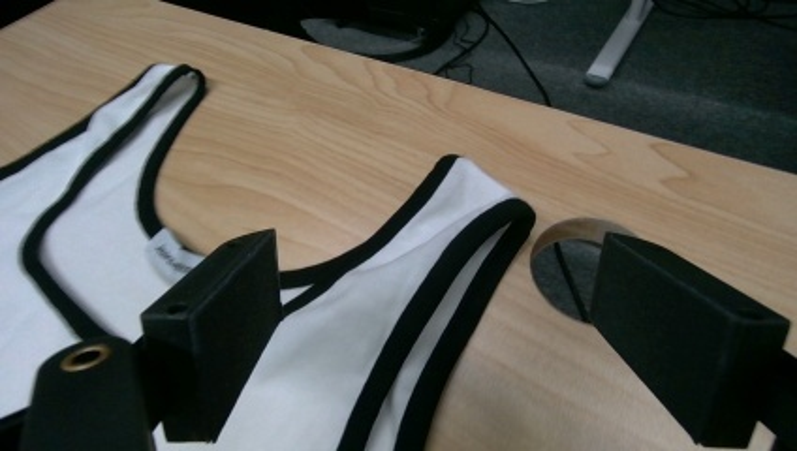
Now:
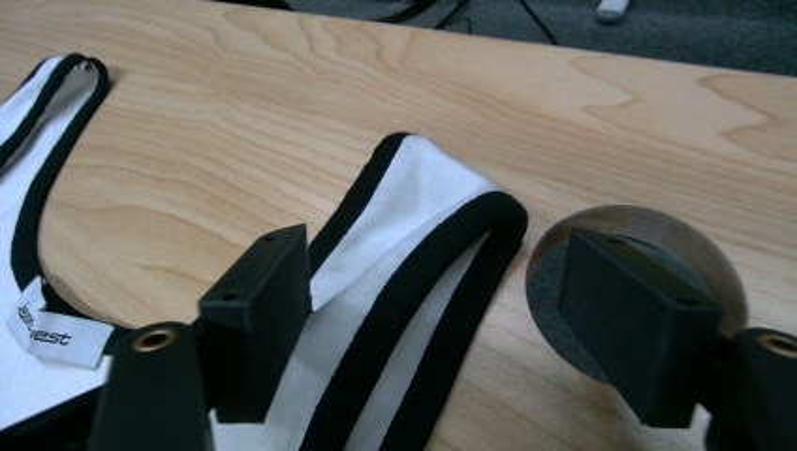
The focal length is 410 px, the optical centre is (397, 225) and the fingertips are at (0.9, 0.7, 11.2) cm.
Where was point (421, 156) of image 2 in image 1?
[468, 172]
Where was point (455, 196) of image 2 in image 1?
[490, 199]
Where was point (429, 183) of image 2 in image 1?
[472, 189]
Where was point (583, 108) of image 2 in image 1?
[574, 153]
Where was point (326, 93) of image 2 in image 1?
[388, 120]
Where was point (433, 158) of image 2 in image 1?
[475, 174]
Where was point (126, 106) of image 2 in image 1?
[221, 110]
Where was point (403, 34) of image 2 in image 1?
[447, 85]
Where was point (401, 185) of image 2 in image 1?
[453, 188]
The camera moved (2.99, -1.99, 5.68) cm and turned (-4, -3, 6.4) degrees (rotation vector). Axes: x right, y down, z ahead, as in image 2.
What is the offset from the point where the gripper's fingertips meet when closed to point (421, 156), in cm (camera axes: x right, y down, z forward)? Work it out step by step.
Same point in image 1: (468, 172)
Lens distortion: small
Without the rotation = (468, 172) rotated by (4, 3, -6.4) degrees = (483, 133)
Parallax in x = 483 − 421 = 62 px
Pixels from centre = 483 − 397 = 86 px
Depth = (focal length × move right − pixels from centre × move ahead) / parallax = (410 × 2.99 − 86 × 5.68) / 62 = (1225.9 − 488.48) / 62 = 737.42 / 62 = 11.9 cm
Right of the camera = (x − centre x) × depth / focal length = (421 − 397) × 11.9 / 410 = 0.7 cm
Down from the camera = (y − centre y) × depth / focal length = (156 − 225) × 11.9 / 410 = -2.0 cm
Offset = (right, down, depth) − fingertips = (0.7, -2.0, 11.9) − (0.9, 0.7, 11.2) = (-0.2, -2.7, 0.7) cm
Between the fingers? no
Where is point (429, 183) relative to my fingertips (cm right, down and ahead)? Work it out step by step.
Same point in image 1: (472, 189)
Lens distortion: small
Without the rotation = (472, 189) rotated by (4, 3, -6.4) degrees = (489, 150)
Parallax in x = 489 − 429 = 60 px
Pixels from centre = 489 − 397 = 92 px
Depth = (focal length × move right − pixels from centre × move ahead) / parallax = (410 × 2.99 − 92 × 5.68) / 60 = (1225.9 − 522.56) / 60 = 703.34 / 60 = 11.7 cm
Right of the camera = (x − centre x) × depth / focal length = (429 − 397) × 11.7 / 410 = 0.9 cm
Down from the camera = (y − centre y) × depth / focal length = (183 − 225) × 11.7 / 410 = -1.2 cm
Offset = (right, down, depth) − fingertips = (0.9, -1.2, 11.7) − (0.9, 0.7, 11.2) = (0.0, -1.9, 0.5) cm
Between the fingers? maybe
